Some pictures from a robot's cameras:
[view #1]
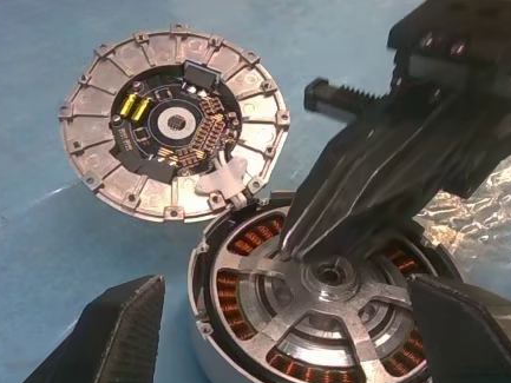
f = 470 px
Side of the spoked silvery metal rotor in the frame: left.
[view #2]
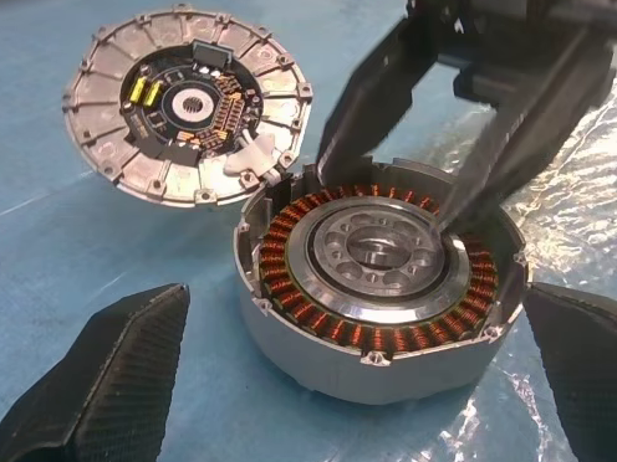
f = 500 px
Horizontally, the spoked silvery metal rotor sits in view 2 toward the left.
